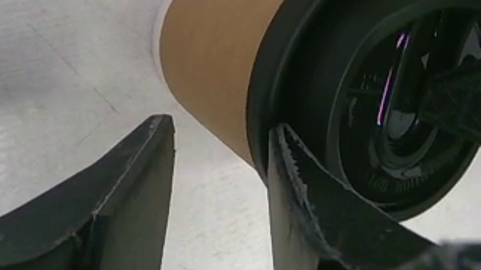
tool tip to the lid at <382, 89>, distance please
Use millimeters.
45
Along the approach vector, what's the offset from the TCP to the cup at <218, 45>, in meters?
0.036
